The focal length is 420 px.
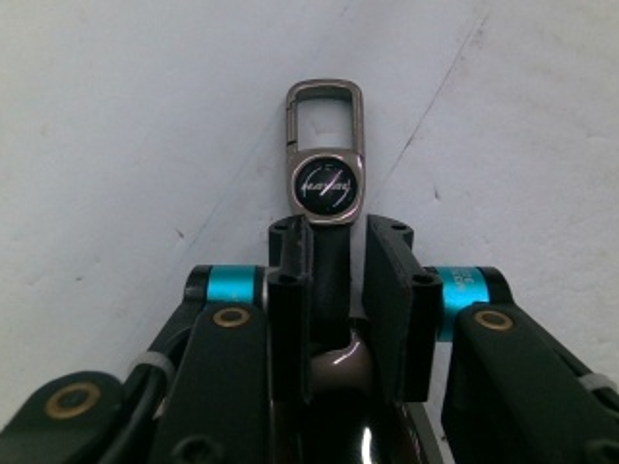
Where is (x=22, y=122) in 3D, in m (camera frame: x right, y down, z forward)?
(-0.084, -0.032, 0.119)

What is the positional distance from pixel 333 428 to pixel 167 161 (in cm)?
8.1

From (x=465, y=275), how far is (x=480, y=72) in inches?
2.85

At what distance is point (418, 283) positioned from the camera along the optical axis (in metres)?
0.075

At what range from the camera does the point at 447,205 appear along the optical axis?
0.116 m

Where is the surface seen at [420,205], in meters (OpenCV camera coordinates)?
(0.030, -0.007, 0.116)

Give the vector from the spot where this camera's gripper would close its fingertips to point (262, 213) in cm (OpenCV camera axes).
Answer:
(-1.9, -1.2, 0.1)

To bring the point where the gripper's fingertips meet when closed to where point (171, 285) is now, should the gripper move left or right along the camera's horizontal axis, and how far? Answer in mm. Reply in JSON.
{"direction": "left", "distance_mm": 43}

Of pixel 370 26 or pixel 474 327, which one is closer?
pixel 474 327

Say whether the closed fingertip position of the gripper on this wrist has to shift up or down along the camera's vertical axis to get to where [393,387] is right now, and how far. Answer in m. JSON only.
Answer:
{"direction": "down", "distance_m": 0.021}

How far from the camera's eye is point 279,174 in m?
0.117

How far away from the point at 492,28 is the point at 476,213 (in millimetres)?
57

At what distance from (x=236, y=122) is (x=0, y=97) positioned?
2.79 inches

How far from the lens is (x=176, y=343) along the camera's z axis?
0.232 feet

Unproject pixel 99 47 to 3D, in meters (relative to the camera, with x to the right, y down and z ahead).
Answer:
(-0.063, -0.055, 0.123)

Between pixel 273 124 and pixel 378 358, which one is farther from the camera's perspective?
pixel 273 124

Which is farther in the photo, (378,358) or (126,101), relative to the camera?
(126,101)

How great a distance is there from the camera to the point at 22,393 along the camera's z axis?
0.346ft

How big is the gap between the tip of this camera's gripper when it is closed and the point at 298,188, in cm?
2.8

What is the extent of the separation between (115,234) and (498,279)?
9.5cm

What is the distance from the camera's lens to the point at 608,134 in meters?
0.120

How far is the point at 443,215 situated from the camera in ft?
0.378

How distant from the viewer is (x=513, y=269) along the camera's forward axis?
0.370ft

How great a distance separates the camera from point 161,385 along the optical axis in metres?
0.063
